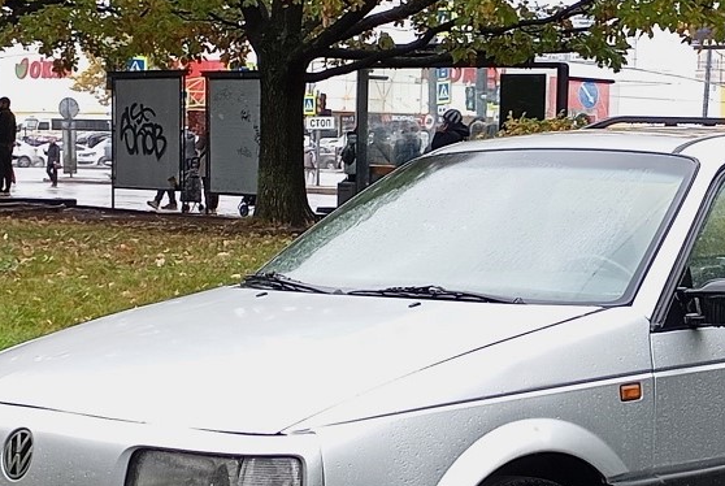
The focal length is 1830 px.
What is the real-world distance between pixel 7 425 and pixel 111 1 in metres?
21.2

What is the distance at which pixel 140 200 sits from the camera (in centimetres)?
3914

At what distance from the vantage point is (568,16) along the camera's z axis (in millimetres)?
22861

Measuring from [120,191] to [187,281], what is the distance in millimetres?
31785

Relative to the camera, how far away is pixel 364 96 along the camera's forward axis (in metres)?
27.4

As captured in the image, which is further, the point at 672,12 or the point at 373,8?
the point at 373,8

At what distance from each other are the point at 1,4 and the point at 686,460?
2107 cm

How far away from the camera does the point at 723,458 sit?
17.0 ft

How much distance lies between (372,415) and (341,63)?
22.0 m

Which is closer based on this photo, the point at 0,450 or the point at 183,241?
the point at 0,450

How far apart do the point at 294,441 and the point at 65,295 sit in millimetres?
9593

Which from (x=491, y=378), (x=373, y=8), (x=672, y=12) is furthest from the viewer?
(x=373, y=8)

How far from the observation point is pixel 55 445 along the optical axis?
179 inches

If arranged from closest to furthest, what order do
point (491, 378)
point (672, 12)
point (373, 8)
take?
point (491, 378) → point (672, 12) → point (373, 8)

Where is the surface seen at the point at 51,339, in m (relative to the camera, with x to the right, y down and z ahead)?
(-0.90, 0.28, 5.39)

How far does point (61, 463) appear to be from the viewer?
178 inches

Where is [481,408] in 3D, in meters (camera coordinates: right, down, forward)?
(0.30, 0.42, 4.57)

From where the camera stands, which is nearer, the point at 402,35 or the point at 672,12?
the point at 672,12

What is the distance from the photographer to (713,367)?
5.16 meters

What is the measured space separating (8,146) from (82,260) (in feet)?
61.8

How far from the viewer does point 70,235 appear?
2145cm

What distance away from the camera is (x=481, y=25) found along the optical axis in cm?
2235

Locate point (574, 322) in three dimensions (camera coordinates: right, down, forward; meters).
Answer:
(0.57, 0.22, 4.92)
